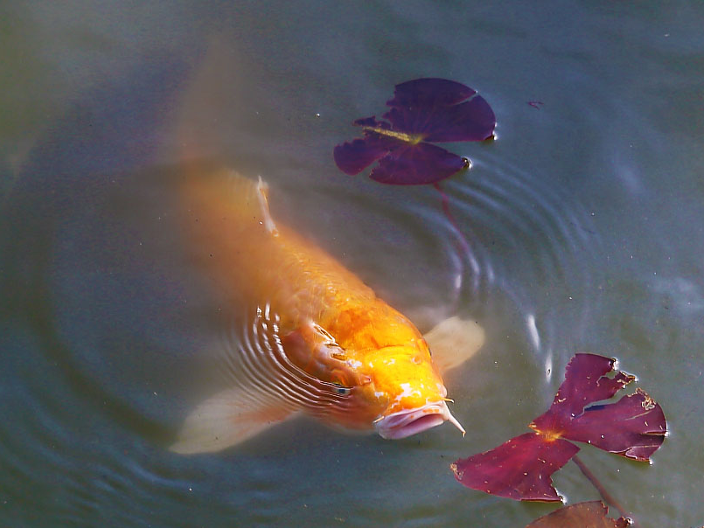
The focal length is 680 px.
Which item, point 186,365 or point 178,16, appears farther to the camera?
point 178,16

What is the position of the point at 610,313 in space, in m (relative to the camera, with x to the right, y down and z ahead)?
(1.02, 0.19, 2.68)

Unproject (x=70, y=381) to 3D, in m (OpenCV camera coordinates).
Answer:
(-1.09, 0.45, 2.60)

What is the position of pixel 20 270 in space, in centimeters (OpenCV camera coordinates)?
(-142, 3, 290)

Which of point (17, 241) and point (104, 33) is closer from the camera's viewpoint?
point (17, 241)

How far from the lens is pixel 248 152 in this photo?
3284 millimetres

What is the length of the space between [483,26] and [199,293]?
1.98 m

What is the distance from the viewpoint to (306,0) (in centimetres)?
373

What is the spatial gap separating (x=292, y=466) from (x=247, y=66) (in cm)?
213

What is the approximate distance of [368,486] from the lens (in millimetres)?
2376

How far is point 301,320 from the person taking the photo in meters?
2.64

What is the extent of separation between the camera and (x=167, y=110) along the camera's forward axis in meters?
3.41

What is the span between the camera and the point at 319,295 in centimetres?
264

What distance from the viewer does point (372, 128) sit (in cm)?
322

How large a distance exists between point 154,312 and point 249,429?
26.9 inches

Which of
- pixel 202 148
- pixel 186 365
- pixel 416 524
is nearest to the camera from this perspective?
pixel 416 524

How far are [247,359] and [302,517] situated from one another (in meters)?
0.69

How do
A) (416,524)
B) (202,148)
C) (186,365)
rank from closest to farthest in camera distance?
(416,524)
(186,365)
(202,148)

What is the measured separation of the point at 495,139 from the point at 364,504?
175 centimetres

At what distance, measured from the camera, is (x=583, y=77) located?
3322 millimetres

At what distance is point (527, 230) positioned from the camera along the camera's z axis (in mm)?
2931

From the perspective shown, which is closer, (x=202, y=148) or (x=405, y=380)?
(x=405, y=380)

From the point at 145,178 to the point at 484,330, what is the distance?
1730mm
